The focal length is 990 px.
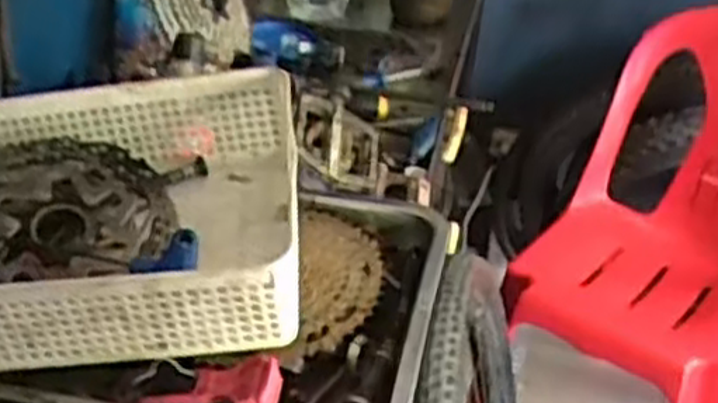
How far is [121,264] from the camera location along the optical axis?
27.51 inches

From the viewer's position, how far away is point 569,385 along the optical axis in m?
2.037

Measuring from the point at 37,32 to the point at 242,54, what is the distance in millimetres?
272

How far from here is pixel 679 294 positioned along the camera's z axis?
5.540 ft

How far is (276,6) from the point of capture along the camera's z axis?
4.600 ft

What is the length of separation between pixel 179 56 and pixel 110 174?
161 mm

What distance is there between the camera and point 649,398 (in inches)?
77.56

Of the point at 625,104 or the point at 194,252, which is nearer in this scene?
the point at 194,252

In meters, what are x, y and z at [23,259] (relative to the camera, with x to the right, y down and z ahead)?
(-0.238, 0.041, 0.691)

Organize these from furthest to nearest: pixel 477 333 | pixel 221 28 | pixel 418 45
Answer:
pixel 477 333, pixel 418 45, pixel 221 28

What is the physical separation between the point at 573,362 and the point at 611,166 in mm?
488

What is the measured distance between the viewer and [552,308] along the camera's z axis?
154.4 centimetres

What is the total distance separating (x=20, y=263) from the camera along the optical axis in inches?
27.12

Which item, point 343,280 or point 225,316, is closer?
point 225,316

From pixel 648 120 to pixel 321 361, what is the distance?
1.253m

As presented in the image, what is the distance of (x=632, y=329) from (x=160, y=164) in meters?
0.960

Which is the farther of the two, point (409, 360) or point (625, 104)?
point (625, 104)

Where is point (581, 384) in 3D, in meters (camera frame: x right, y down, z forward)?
(0.452, 0.373, 2.045)

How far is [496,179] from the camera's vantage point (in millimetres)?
2130

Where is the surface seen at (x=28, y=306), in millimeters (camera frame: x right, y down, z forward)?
(-213, 68, 628)

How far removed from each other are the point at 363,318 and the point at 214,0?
0.573 m

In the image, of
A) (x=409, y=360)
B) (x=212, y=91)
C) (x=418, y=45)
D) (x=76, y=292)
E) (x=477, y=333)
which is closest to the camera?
(x=76, y=292)

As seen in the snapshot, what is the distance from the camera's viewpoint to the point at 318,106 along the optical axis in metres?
1.003
